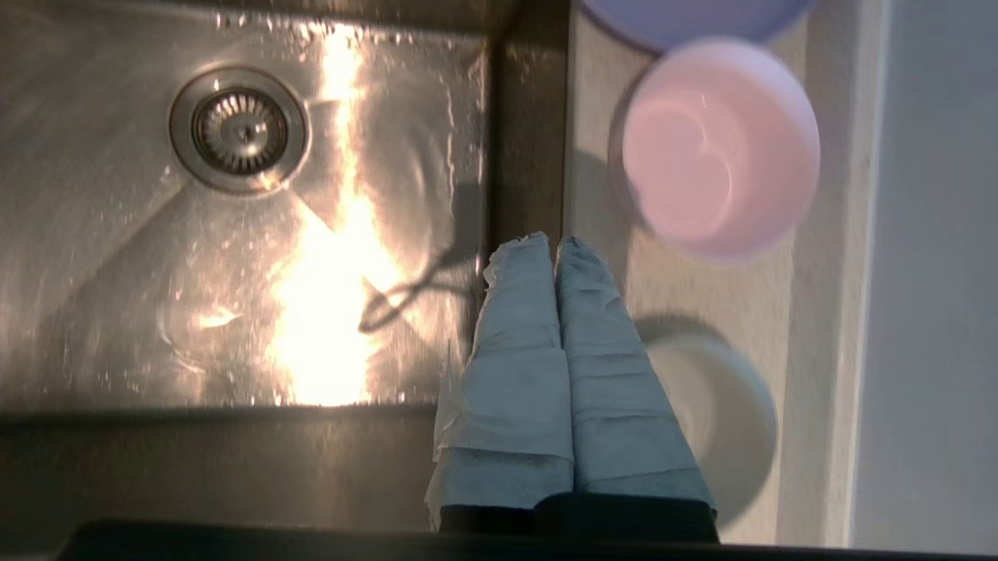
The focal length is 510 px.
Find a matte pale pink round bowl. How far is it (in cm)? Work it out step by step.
Position in the image: (722, 146)
Edge pixels: (672, 53), (769, 246)
Span in pixels = √((769 − 672)² + (246 − 53)²) = 216 px
Real span ≈ 12.2 cm
Depth = focal length × real span ÷ span in pixels = 510 × 12.2 ÷ 216 = 28.8 cm
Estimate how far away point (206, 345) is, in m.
0.488
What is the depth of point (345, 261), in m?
0.512
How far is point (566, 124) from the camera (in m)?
0.317
